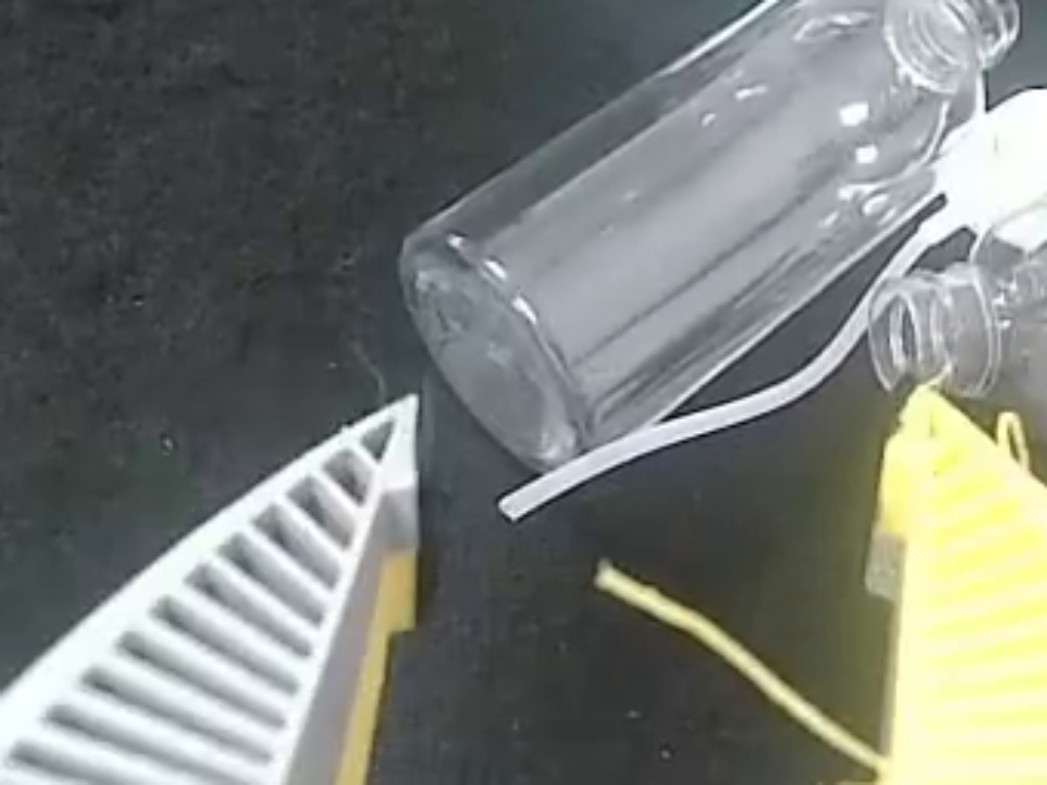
Would someone who claims the slanted bottle seen at x=688, y=204 lies right of the image centre be mistaken?
Answer: no
To look directly at the slanted bottle seen at x=688, y=204, should a person facing the camera head-on turn left or right?
Answer: left
